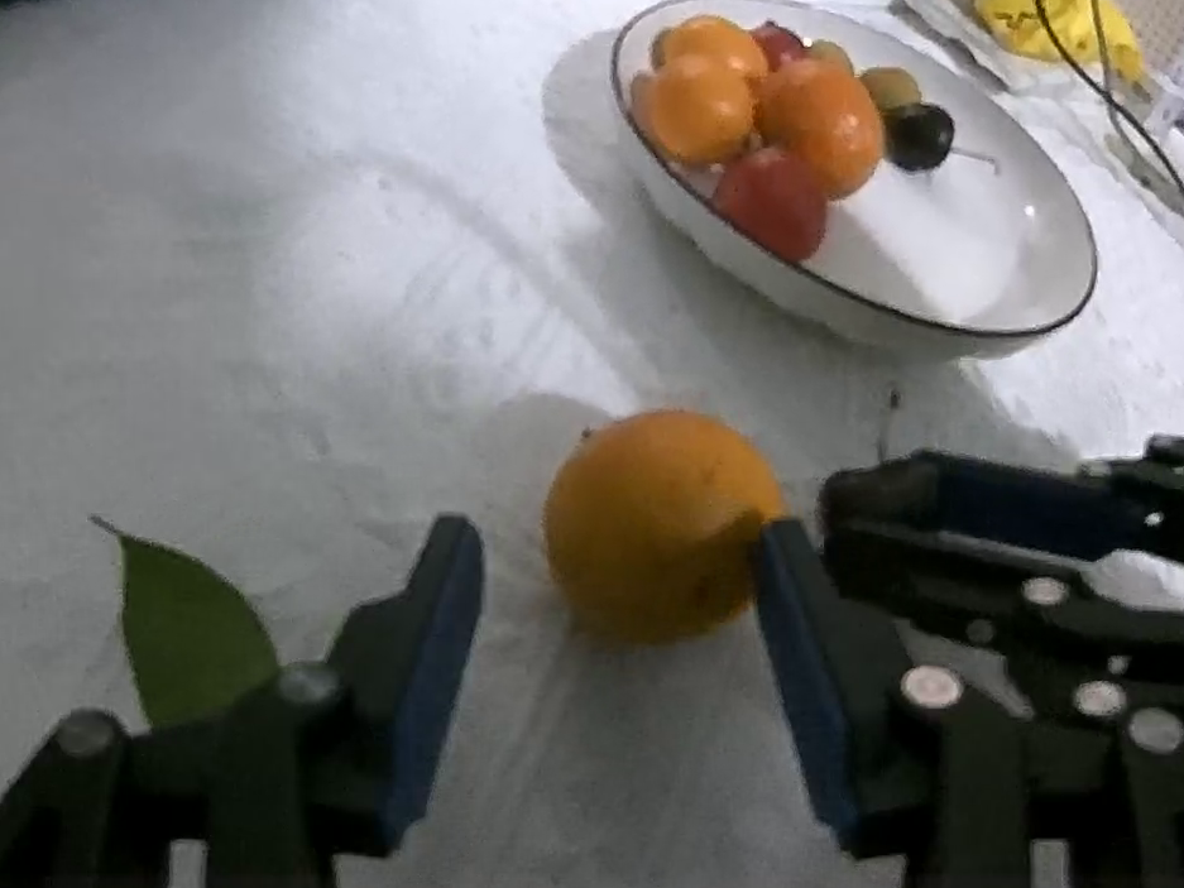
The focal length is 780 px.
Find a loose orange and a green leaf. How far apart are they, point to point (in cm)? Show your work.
Loose orange: at (662, 527), depth: about 11.9 cm
Green leaf: at (188, 632), depth: about 11.6 cm
Gap in the image plane: about 8.6 cm
Depth gap = 11.9 - 11.6 = 0.3 cm
Straight-line distance = sqrt(gap in the image plane^2 + depth gap^2) = sqrt(8.6^2 + 0.3^2) = 8.6 cm
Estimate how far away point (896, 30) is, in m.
0.377
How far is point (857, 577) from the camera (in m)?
0.143
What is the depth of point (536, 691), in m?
0.131
